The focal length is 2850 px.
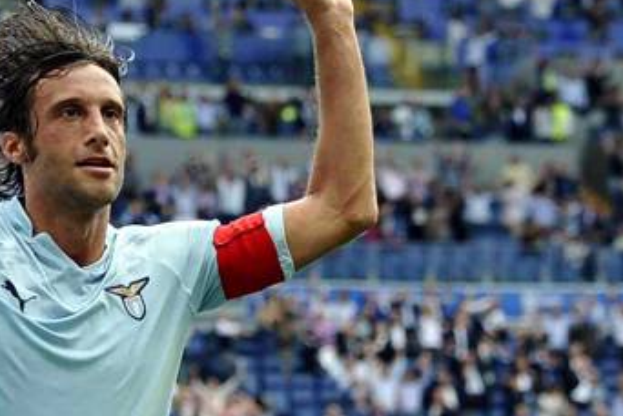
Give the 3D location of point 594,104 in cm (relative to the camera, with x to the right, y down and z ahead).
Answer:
(472, -171, 4772)

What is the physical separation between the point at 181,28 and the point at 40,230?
1656 inches

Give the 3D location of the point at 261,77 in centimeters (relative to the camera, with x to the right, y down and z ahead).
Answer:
(-84, -219, 4789)

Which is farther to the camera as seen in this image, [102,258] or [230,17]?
[230,17]

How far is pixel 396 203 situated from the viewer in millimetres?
43324

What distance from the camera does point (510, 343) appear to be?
4015 cm

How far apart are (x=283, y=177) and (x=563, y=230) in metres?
4.73

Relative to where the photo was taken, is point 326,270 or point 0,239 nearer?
point 0,239

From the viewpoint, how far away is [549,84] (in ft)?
155

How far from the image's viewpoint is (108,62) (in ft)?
20.4

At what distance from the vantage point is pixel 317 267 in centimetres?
4308

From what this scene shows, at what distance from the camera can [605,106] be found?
4744cm

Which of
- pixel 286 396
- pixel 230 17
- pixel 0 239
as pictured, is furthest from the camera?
pixel 230 17

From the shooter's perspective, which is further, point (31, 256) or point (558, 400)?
point (558, 400)

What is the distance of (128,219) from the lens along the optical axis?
132 feet

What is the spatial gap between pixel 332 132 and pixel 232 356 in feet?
105

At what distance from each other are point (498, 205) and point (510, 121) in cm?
285

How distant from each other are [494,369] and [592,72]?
10.1 m

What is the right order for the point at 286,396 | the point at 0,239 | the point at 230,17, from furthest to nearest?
the point at 230,17 → the point at 286,396 → the point at 0,239

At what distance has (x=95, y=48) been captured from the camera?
621 centimetres

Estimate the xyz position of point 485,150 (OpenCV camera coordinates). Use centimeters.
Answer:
(277, -91, 4555)

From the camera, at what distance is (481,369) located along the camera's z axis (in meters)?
39.2

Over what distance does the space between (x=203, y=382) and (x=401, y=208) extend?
693 centimetres
